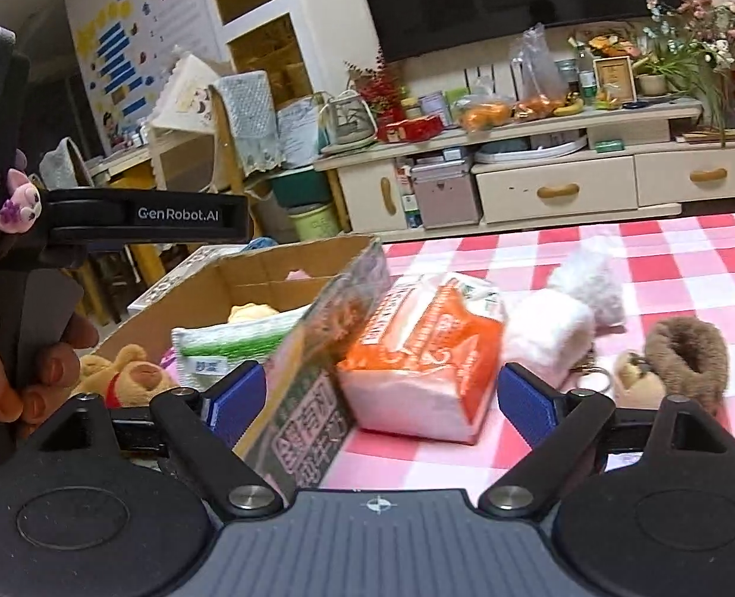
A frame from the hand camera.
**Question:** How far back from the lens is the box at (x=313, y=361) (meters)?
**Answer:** around 0.272 meters

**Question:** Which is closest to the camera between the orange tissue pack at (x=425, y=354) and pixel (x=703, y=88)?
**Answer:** the orange tissue pack at (x=425, y=354)

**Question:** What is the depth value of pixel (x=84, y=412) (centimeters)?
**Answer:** around 7.7 centimeters

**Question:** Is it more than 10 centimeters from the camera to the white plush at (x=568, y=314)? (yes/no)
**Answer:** yes

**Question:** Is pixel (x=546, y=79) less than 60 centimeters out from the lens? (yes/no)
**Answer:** no

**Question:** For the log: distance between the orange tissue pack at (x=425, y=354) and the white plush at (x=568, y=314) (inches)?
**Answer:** around 3.9 inches

